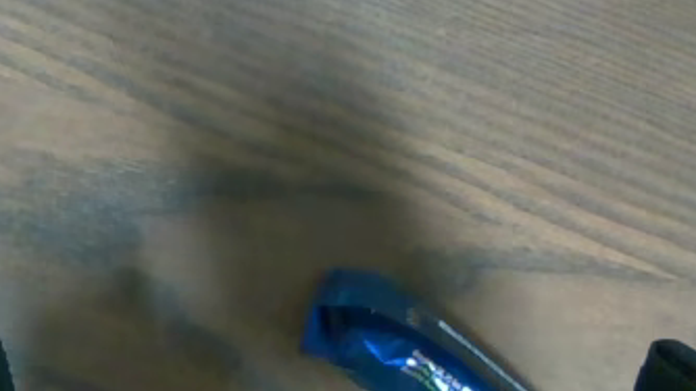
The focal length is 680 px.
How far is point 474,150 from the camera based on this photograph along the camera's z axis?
0.231 meters

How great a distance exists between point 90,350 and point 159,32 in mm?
99

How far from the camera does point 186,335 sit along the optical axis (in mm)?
189

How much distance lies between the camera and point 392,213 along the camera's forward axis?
8.53 inches

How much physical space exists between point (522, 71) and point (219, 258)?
12.9 cm

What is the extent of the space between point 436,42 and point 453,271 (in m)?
0.082

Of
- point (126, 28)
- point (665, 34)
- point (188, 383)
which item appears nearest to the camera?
point (188, 383)

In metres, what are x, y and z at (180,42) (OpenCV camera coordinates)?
(-0.054, -0.049, 0.213)

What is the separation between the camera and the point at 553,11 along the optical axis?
25.9 cm

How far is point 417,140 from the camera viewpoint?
22.6 cm

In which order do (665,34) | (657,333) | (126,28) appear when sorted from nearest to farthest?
(126,28), (657,333), (665,34)

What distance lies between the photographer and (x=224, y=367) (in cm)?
19.0

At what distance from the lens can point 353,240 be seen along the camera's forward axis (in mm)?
211

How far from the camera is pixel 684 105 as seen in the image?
263 millimetres

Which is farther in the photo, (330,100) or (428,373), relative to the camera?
(330,100)

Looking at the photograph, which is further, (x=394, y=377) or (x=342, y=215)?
(x=342, y=215)

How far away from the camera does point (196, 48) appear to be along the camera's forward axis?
8.42 inches

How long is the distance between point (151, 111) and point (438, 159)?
0.094 metres

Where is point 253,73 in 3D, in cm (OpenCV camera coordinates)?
(-3.1, -4.0, 21.7)

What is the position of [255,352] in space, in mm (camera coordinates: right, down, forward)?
(-26, 44, 193)

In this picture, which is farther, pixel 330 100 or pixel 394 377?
pixel 330 100

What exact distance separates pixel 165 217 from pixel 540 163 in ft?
0.419

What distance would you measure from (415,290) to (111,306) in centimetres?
8.9
